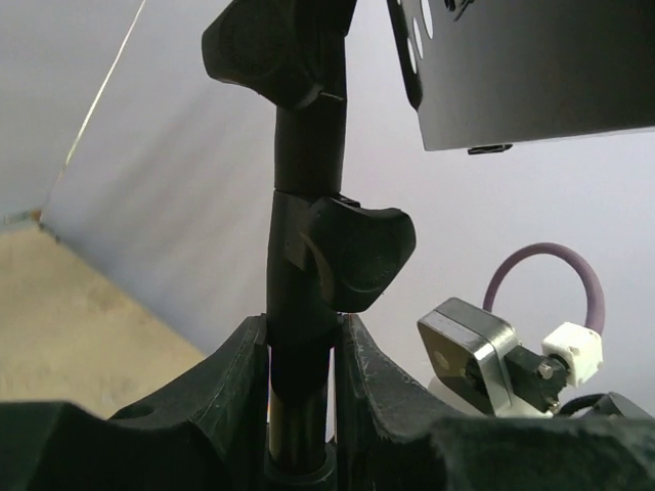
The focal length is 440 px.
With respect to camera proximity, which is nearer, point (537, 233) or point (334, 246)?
point (334, 246)

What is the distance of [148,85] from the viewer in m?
0.579

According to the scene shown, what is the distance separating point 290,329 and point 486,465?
0.095 m

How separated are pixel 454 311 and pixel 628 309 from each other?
0.437 m

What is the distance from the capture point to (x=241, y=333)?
11.9 centimetres

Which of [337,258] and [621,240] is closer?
[337,258]

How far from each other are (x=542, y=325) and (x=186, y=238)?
48.3 cm

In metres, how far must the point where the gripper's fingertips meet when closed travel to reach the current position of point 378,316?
0.448

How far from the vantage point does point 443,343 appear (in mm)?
196

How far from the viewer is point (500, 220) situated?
0.526 m

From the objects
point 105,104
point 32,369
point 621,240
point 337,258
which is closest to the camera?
point 337,258

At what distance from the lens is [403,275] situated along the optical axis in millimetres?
565

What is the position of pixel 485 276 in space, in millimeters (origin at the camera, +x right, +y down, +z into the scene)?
(196, 39, 544)

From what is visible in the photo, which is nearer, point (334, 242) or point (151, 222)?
point (334, 242)

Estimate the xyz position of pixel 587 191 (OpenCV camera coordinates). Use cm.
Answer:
(29.8, -6.1, 49.9)

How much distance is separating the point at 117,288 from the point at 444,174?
18.07 inches

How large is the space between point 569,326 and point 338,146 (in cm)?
14.4

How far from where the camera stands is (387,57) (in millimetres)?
511

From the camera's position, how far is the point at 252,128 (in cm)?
56.3

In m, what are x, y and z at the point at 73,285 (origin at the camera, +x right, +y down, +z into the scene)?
(-0.324, 0.051, 0.556)

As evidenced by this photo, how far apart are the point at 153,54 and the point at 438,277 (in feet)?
1.530

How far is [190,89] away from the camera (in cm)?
56.8

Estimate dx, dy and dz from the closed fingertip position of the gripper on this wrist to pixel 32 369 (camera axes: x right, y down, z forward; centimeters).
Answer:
(-28.4, 9.6, 28.1)

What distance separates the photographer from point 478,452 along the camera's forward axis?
0.031 metres

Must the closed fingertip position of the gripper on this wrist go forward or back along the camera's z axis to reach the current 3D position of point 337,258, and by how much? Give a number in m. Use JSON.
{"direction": "back", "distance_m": 0.049}

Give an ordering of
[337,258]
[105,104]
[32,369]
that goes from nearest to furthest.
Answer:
[337,258], [32,369], [105,104]

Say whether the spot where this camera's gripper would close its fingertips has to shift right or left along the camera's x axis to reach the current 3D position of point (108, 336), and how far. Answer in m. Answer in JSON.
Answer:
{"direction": "left", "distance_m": 0.255}
